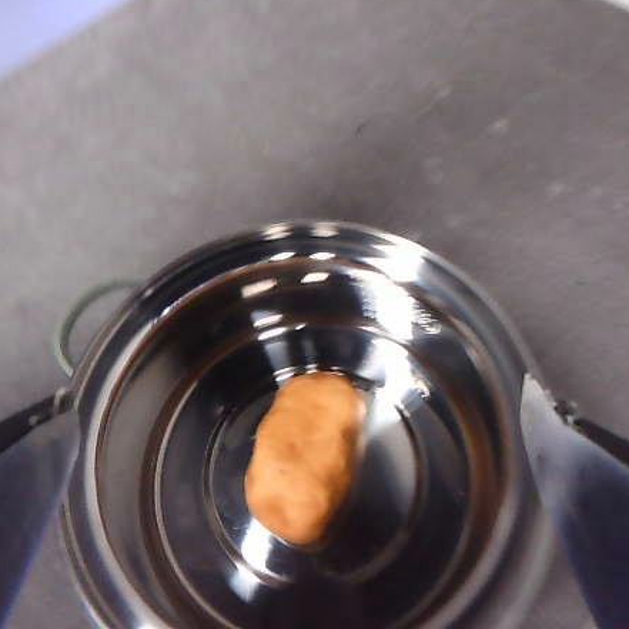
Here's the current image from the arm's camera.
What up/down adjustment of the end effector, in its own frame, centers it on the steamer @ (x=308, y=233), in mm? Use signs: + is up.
-29
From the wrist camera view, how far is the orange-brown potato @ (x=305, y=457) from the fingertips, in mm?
210
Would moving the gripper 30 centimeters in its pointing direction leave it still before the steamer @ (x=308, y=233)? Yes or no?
no
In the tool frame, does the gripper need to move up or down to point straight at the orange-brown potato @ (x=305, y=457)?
down
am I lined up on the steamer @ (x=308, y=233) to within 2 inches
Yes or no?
yes
